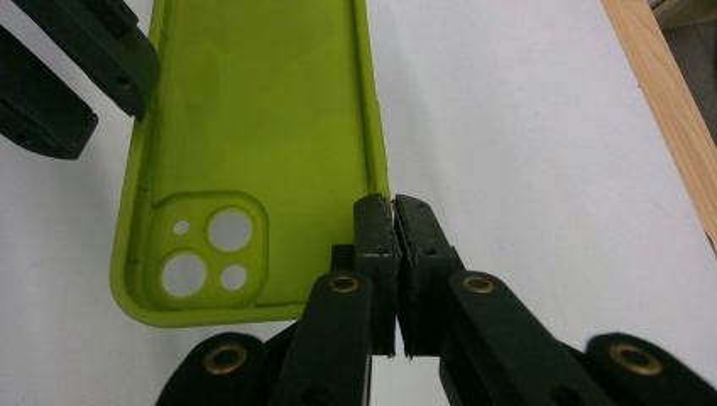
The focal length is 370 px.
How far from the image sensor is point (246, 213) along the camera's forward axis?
96mm

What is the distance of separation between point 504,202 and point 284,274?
19.5cm

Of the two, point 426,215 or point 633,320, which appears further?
point 633,320

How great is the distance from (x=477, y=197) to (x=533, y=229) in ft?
0.151

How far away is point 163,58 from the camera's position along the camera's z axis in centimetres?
10.8

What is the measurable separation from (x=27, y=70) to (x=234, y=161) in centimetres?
6.2

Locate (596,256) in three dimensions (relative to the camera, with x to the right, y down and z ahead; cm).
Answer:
(16.8, 3.8, 25.7)

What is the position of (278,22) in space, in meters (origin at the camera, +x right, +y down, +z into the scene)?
(-0.028, -0.063, 0.127)

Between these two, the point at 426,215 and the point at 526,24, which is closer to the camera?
the point at 426,215

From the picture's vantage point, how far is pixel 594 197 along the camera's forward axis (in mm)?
268

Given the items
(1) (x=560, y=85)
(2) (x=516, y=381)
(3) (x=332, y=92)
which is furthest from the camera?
(1) (x=560, y=85)

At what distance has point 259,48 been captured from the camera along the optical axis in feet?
0.395

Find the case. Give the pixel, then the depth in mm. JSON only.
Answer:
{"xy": [254, 109], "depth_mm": 108}

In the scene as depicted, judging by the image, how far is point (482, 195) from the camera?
0.243 meters

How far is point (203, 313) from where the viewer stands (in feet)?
0.262

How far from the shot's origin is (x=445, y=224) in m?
0.231

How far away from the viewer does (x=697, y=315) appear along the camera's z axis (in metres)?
0.270

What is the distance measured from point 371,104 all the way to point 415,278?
0.055 meters
